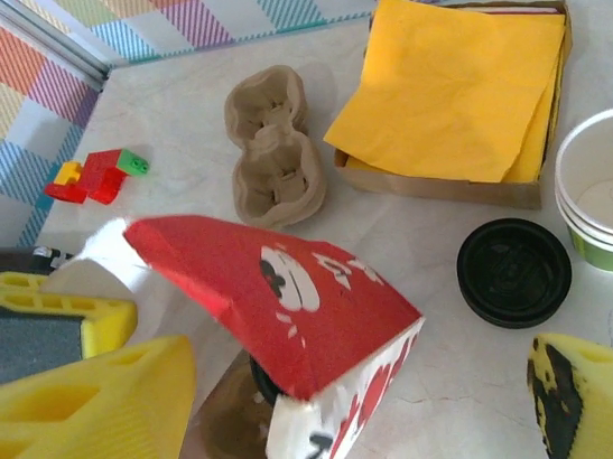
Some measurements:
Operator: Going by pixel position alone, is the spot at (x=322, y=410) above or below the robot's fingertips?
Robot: The spot at (x=322, y=410) appears below the robot's fingertips in the image.
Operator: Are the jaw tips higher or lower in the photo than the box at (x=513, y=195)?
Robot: The jaw tips are lower in the photo.
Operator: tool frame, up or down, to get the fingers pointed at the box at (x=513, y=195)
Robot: It's down.
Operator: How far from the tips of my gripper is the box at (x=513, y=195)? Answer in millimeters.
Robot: 342 mm from the fingertips.
